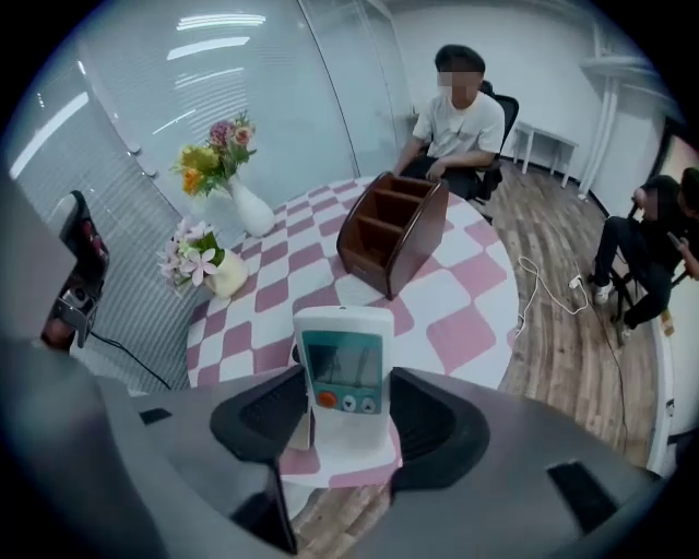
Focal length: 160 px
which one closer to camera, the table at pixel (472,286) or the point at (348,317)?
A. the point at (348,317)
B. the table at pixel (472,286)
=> A
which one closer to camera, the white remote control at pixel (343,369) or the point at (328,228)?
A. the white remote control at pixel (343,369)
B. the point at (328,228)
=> A
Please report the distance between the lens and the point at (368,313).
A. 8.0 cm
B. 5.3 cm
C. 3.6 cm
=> A
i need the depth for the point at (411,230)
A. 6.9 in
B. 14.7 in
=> A
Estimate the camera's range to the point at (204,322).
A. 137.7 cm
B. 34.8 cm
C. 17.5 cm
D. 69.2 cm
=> B
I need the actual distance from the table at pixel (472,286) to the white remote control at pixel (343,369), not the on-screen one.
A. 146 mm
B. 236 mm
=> B
